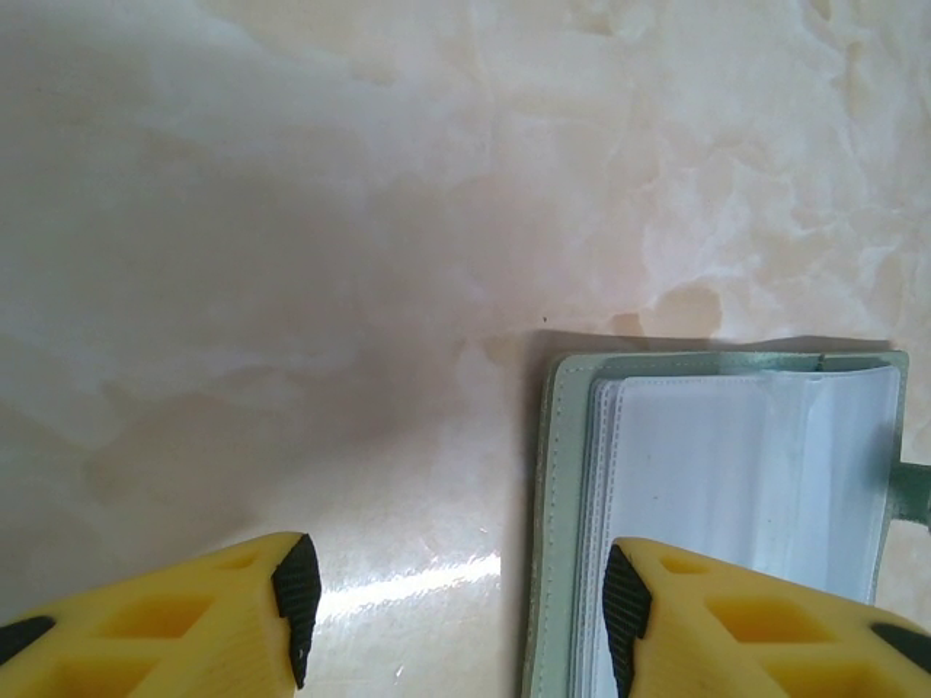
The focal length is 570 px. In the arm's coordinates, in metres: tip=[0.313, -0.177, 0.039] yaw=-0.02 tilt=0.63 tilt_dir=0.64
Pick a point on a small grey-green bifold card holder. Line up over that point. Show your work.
Small grey-green bifold card holder: at (728, 495)
Going straight down, the gripper lands at: (394, 512)
Error right in the picture ≈ 0.094 m
Error up in the picture ≈ -0.008 m (measured in the arm's xy plane; from this camera angle, the point appears above the landing spot)
Picture right, in the arm's axes = (cos(yaw), sin(yaw)) = (cos(-0.02), sin(-0.02)) = (1.000, -0.020)
Picture up, in the arm's axes = (-sin(yaw), cos(yaw)) = (0.020, 1.000)
Move = error right · picture right + error up · picture up = 0.094 · (1.000, -0.020) + (-0.008) · (0.020, 1.000) = (0.094, -0.010) m
New position = tip + move = (0.313, -0.177) + (0.094, -0.010) = (0.407, -0.187) m
Distance to move = √(0.094² + (-0.010)²) = 0.095 m
Already lined up (within 0.02 m)? 0.095 ≥ 0.02, so no
